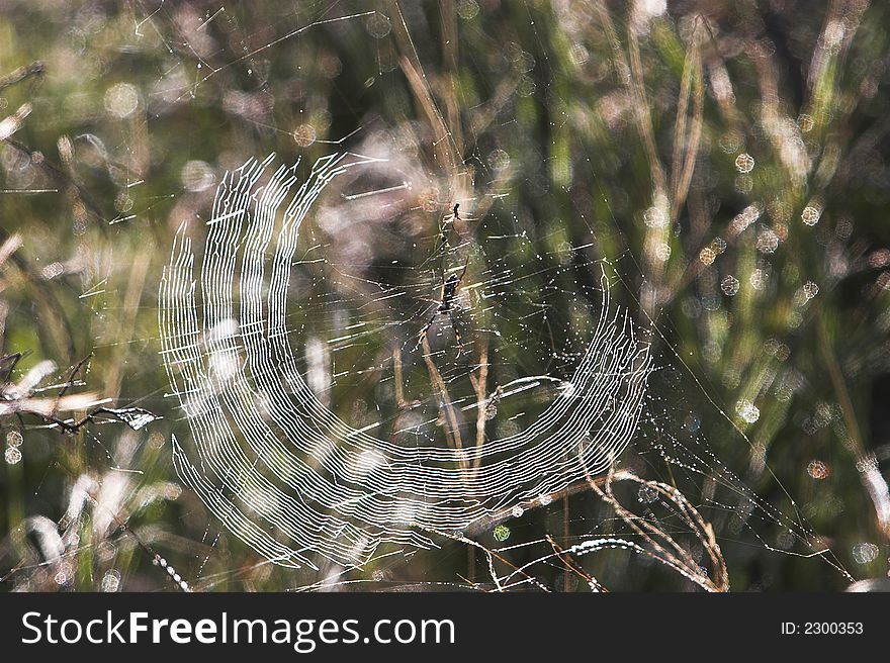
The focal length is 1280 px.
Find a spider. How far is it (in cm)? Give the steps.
Location: (447, 304)
Edge pixels: (418, 347), (456, 205)
Apparent size = sqrt((456 - 418)^2 + (347 - 205)^2) = 147 px
Real size ≈ 6.5 cm
Distance = focal length * real size / apparent size = 1280 * 6.5 / 147 = 56.6 cm
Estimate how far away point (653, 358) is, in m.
0.558
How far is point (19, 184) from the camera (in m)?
0.599
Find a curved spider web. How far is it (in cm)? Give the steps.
Location: (305, 441)
Edge pixels: (160, 327), (593, 473)
Apparent size = sqrt((593 - 160)^2 + (473 - 327)^2) = 457 px
Real size ≈ 20.0 cm
Distance = focal length * real size / apparent size = 1280 * 20.0 / 457 = 56.0 cm
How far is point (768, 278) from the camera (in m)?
0.585
